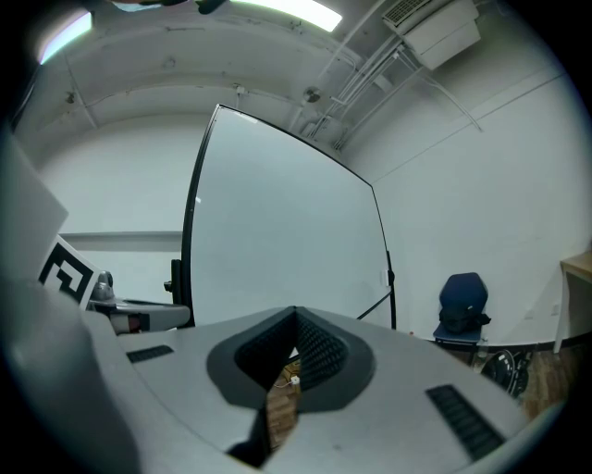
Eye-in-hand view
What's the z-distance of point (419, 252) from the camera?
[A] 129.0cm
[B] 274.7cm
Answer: A
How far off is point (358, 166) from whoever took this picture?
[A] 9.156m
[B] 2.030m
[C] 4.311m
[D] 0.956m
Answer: B
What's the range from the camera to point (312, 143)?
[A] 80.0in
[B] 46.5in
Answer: A
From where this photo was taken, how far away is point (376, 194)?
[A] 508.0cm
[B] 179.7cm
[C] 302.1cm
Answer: B
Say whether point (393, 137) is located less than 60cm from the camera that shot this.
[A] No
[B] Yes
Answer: A
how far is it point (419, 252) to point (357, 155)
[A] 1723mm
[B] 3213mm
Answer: A
